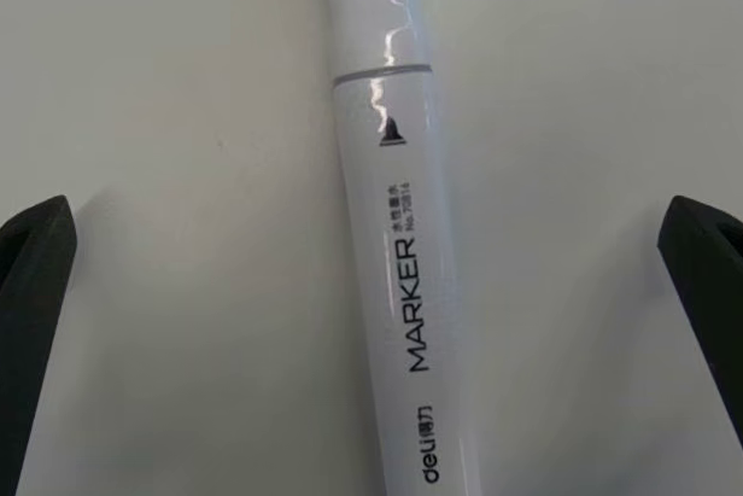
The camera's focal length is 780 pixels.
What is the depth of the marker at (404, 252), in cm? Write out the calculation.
Physical span ~ 1.5 cm
Edge pixels: (356, 258), (451, 247)
Span in pixels = sqrt((451 - 356)**2 + (258 - 247)**2) = 96 px
Depth = focal length * physical span / span in pixels = 780 * 1.5 / 96 = 12.2 cm
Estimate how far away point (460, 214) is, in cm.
13.2
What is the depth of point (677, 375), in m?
0.132
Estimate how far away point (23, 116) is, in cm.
13.5
